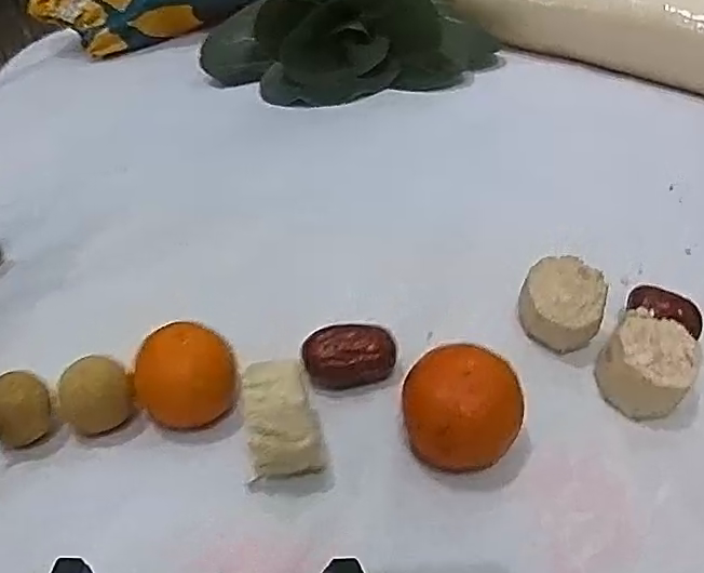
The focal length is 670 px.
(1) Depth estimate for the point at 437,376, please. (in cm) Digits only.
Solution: 17.2
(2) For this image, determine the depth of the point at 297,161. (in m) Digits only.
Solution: 0.318
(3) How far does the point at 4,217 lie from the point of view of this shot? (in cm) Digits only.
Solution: 30.6
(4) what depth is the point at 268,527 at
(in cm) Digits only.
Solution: 16.6
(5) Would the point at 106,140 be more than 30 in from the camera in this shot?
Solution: Nope
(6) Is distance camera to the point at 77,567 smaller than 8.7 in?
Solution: Yep
